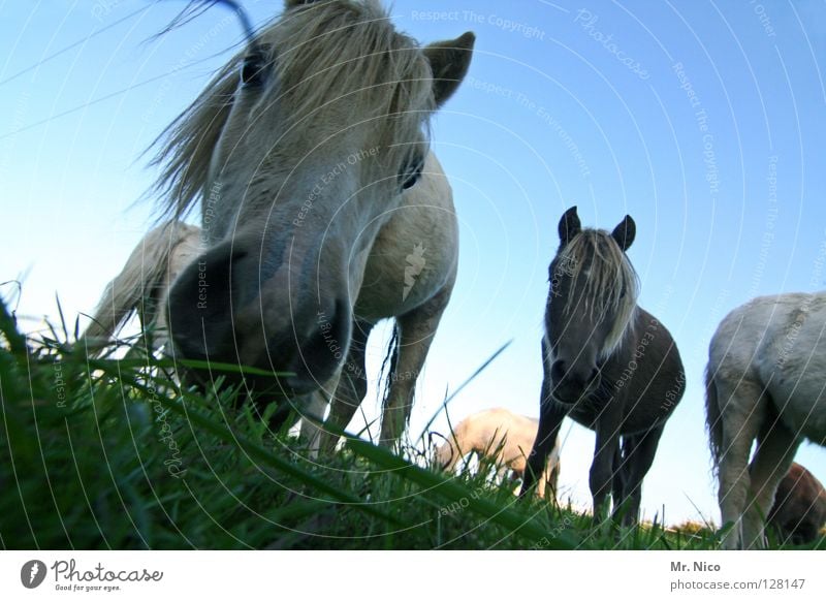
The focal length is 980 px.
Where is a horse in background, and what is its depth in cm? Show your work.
Pixel: (604, 365)
Opposite edges: (573, 210), (626, 523)
Size in pixels = sqrt((626 - 573)^2 + (523 - 210)^2) = 317 px
Actual size: about 115.0 cm
Depth = focal length * actual size / size in pixels = 980 * 115.0 / 317 = 355.5 cm
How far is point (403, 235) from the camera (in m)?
3.02
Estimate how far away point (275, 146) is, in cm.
217.9
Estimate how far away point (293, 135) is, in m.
2.18
